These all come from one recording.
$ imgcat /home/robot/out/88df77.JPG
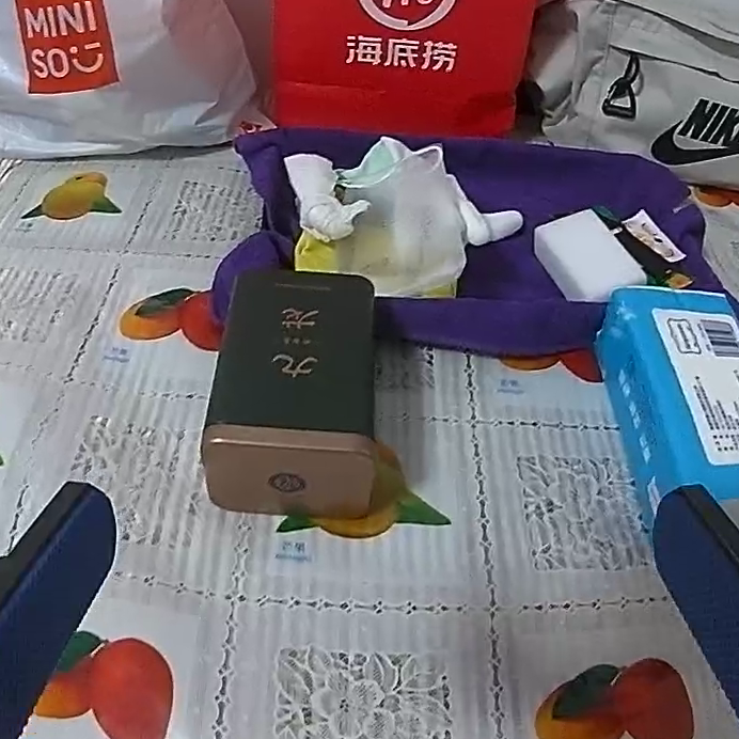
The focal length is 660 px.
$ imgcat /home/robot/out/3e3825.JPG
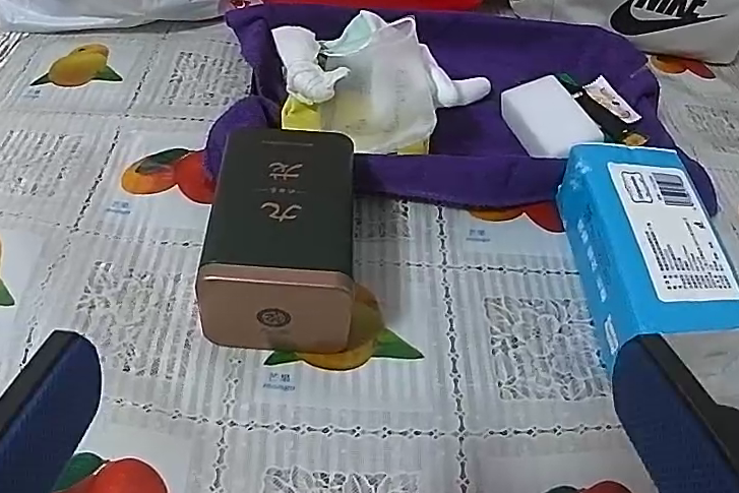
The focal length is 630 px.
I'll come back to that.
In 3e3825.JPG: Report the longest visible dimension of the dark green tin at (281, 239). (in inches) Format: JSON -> {"result_in": 5.2}
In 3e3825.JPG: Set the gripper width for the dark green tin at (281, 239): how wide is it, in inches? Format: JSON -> {"result_in": 3.1}
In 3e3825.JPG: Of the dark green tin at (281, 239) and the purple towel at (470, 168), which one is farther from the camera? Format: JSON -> {"result": "purple towel"}
